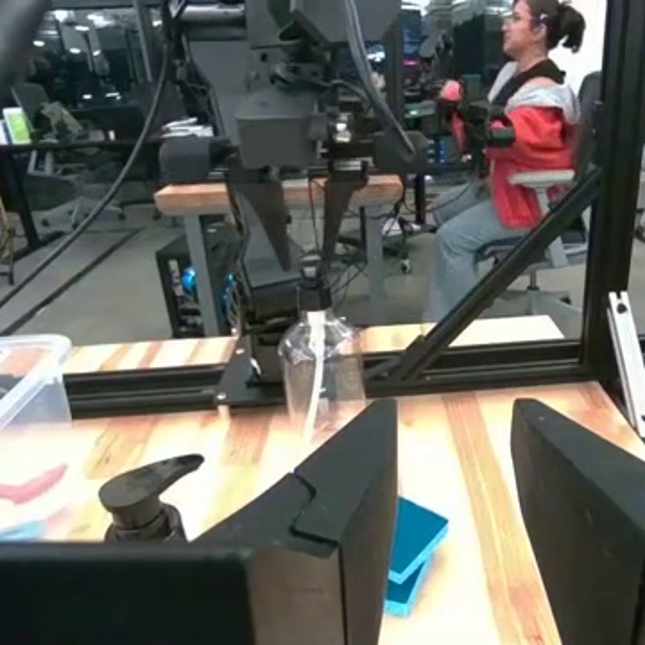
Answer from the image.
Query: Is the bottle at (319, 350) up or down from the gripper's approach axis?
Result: down
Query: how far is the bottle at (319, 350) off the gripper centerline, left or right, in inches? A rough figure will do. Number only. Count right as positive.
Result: -3
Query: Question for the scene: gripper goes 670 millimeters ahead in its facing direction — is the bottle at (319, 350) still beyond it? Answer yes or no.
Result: No
